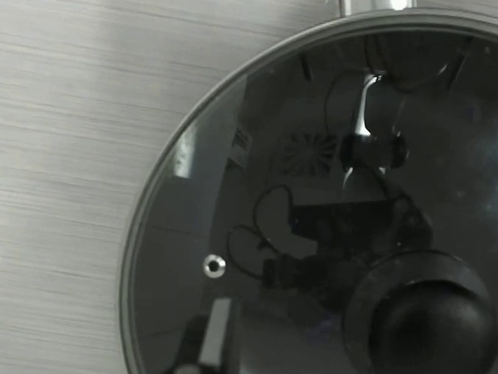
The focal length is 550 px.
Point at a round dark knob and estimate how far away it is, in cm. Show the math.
Position in the image: (434, 335)
Endpoints: (369, 341), (497, 341)
Size in pixels = 497 - 369 = 128 px
True size ~ 4.3 cm
Depth = focal length * true size / size in pixels = 550 * 4.3 / 128 = 18.5 cm
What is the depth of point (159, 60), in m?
0.33
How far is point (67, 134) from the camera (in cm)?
33.8
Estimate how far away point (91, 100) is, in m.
0.33
